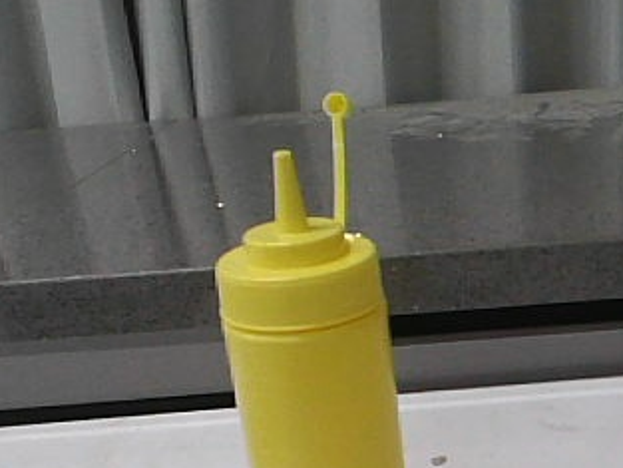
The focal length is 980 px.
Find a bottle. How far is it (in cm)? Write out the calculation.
Pixel: (301, 285)
Endpoints: (236, 390), (391, 363)
Span in pixels = √((391 - 236)² + (390 - 363)²) = 157 px
Actual span ≈ 5.9 cm
Depth = focal length · actual span / span in pixels = 980 · 5.9 / 157 = 36.8 cm
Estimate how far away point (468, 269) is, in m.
0.589
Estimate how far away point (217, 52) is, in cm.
110.8
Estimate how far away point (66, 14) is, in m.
1.089
